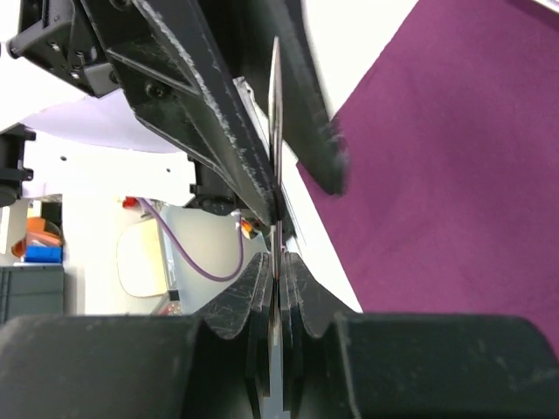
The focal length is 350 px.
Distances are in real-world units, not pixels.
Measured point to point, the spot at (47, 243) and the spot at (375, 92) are 225 cm apart.
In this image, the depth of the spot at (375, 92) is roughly 41 cm.
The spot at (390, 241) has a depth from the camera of 38 cm.
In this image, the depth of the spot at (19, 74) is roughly 22 cm.
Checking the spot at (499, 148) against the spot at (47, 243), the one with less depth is the spot at (499, 148).
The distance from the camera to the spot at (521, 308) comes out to 27 cm.
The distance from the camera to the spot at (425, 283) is 34 cm.
